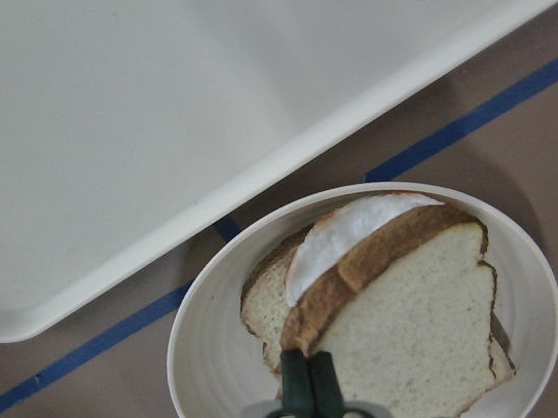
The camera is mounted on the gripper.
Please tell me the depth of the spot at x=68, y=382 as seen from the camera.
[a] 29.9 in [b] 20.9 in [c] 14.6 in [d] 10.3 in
d
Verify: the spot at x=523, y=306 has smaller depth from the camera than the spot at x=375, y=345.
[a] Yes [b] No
b
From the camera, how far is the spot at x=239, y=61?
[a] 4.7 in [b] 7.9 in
b
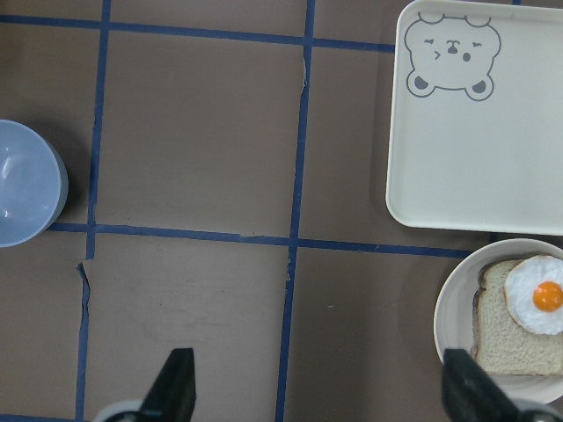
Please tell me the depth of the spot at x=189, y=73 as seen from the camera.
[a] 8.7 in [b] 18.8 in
b
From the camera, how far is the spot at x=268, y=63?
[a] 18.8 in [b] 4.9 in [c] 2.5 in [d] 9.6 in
a
